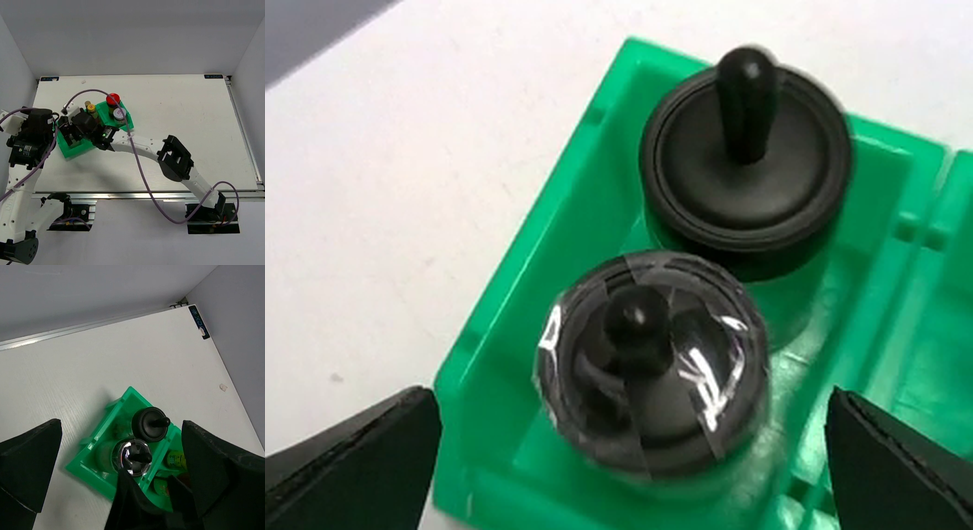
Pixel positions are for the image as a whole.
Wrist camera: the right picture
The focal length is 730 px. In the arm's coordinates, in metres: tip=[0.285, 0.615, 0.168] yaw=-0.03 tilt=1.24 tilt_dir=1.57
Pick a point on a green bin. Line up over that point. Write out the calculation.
Green bin: pixel (494, 372)
Spot straight below the gripper: (648, 441)
Offset right in the picture ≈ -0.057 m
Offset up in the picture ≈ 0.033 m
Picture right, in the arm's axes = (cos(yaw), sin(yaw)) = (cos(-0.03), sin(-0.03)) = (1.000, -0.030)
Picture up, in the arm's axes = (-sin(yaw), cos(yaw)) = (0.030, 1.000)
Move = offset right × picture right + offset up × picture up = -0.057 × (1.000, -0.030) + 0.033 × (0.030, 1.000) = (-0.056, 0.035) m
Target = tip + move = (0.285, 0.615) + (-0.056, 0.035) = (0.229, 0.650) m
Distance to move = √((-0.056)² + 0.035²) = 0.066 m
Already lined up (within 0.02 m)? 0.066 ≥ 0.02, so no
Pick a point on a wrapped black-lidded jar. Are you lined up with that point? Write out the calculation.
Wrapped black-lidded jar: pixel (650, 365)
Spot straight below the gripper: (648, 441)
Offset right in the picture ≈ 0.003 m
Offset up in the picture ≈ 0.014 m
Picture right, in the arm's axes = (cos(yaw), sin(yaw)) = (cos(-0.03), sin(-0.03)) = (1.000, -0.030)
Picture up, in the arm's axes = (-sin(yaw), cos(yaw)) = (0.030, 1.000)
Move = offset right × picture right + offset up × picture up = 0.003 × (1.000, -0.030) + 0.014 × (0.030, 1.000) = (0.003, 0.014) m
Target = tip + move = (0.285, 0.615) + (0.003, 0.014) = (0.288, 0.629) m
Distance to move = √(0.003² + 0.014²) = 0.014 m
Lined up (within 0.02 m)? 0.014 < 0.02, so yes
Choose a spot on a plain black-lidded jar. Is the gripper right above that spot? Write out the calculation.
Plain black-lidded jar: pixel (743, 159)
Spot straight below the gripper: (648, 441)
Offset right in the picture ≈ 0.027 m
Offset up in the picture ≈ 0.074 m
Picture right, in the arm's axes = (cos(yaw), sin(yaw)) = (cos(-0.03), sin(-0.03)) = (1.000, -0.030)
Picture up, in the arm's axes = (-sin(yaw), cos(yaw)) = (0.030, 1.000)
Move = offset right × picture right + offset up × picture up = 0.027 × (1.000, -0.030) + 0.074 × (0.030, 1.000) = (0.029, 0.073) m
Target = tip + move = (0.285, 0.615) + (0.029, 0.073) = (0.314, 0.688) m
Distance to move = √(0.029² + 0.073²) = 0.079 m
Lined up (within 0.02 m)? 0.079 ≥ 0.02, so no
